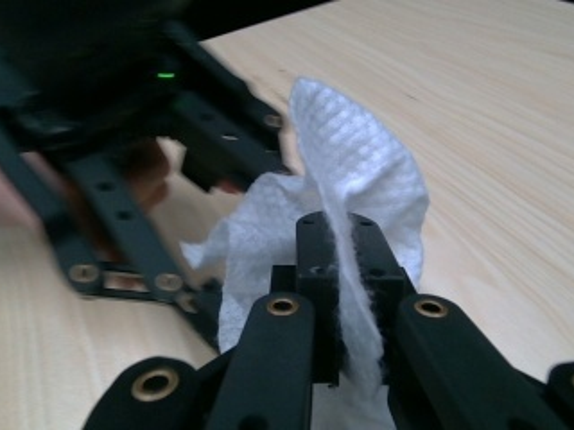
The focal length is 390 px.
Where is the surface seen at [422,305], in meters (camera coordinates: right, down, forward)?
(0.024, 0.016, 0.068)

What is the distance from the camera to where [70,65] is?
100 mm

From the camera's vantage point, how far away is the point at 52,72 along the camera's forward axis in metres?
0.099

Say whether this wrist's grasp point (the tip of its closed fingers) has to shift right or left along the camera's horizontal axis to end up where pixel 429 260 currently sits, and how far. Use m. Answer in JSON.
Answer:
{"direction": "right", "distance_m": 0.061}

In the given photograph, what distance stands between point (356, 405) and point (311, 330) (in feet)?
0.088

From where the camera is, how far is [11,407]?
165 millimetres

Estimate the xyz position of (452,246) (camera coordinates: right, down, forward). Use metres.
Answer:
(0.086, 0.016, 0.200)

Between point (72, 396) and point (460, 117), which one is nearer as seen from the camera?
point (72, 396)

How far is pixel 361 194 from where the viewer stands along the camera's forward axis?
98 mm

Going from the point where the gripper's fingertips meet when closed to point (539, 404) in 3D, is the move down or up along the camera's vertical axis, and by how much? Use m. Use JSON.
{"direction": "down", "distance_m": 0.017}

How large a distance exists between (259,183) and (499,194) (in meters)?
0.176

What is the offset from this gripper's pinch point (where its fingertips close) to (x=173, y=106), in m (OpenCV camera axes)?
(-0.048, -0.042, 0.017)

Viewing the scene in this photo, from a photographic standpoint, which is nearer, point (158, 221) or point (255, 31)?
point (158, 221)

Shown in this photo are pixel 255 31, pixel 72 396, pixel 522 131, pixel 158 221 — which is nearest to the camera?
pixel 72 396

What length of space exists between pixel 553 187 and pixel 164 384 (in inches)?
9.55

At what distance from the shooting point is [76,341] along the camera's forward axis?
0.603 feet

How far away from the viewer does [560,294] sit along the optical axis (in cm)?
17.5

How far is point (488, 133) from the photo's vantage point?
10.33 inches

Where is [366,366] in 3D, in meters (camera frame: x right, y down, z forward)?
(0.015, 0.028, 0.072)

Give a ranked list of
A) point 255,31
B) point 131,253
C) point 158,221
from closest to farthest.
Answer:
point 131,253 → point 158,221 → point 255,31

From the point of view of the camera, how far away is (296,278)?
0.247 ft

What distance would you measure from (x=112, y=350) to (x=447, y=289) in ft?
0.520

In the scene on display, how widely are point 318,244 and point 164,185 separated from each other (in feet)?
0.404

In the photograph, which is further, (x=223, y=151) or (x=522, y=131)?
(x=522, y=131)

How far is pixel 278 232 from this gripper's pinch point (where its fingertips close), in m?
0.019

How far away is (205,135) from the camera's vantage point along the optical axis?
132 millimetres

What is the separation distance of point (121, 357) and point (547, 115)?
307 mm
